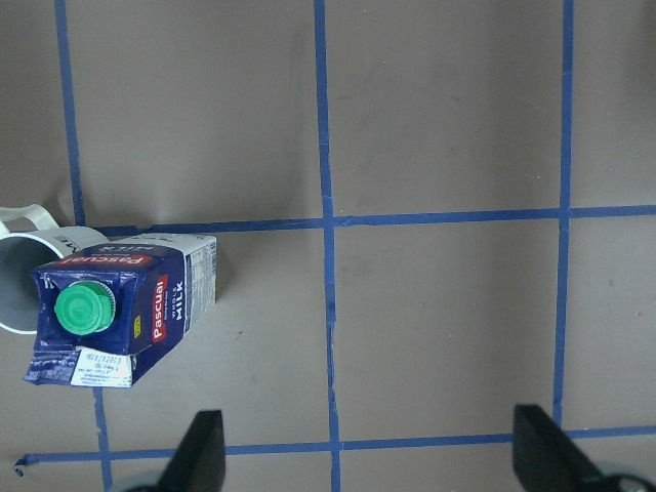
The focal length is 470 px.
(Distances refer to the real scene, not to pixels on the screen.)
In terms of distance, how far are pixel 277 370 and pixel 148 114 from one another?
0.940 feet

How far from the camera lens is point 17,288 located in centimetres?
42.2

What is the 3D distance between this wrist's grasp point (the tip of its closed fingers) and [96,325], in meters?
0.20

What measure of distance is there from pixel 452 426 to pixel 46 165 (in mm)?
493

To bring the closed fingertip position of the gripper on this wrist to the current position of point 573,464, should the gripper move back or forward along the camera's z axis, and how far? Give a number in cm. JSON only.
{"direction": "back", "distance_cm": 4.8}

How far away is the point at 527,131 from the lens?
1.527 ft

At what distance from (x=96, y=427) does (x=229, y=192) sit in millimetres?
289

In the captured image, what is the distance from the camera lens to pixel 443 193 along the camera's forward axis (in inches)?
18.59

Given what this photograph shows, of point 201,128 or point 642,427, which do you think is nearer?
point 201,128

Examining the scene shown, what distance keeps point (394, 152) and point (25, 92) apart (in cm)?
36.0

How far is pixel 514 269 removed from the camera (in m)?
0.48

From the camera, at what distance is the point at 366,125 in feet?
1.52

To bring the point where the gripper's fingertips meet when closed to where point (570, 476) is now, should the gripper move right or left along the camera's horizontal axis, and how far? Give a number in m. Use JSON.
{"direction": "right", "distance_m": 0.045}

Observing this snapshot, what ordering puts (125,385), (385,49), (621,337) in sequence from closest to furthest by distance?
(125,385) < (385,49) < (621,337)

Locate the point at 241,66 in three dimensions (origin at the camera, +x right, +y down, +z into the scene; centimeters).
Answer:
(-8.9, -16.9, 45.2)

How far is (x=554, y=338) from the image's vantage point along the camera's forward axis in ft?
1.62

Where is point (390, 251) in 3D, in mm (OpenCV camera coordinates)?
(56, 9, 479)

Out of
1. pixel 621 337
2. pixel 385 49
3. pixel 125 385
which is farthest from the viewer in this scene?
pixel 621 337

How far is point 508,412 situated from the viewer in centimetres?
50.5

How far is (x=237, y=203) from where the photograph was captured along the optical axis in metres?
0.47

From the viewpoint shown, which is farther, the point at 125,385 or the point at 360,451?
the point at 360,451

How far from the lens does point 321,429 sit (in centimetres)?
50.4

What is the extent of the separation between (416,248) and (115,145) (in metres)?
0.31

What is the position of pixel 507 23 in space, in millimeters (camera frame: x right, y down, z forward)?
(166, -210, 451)

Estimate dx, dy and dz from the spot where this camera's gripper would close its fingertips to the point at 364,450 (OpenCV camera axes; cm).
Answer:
(2.2, 16.3, 34.8)

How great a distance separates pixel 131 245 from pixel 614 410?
0.51 metres

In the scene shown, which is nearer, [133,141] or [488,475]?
[133,141]
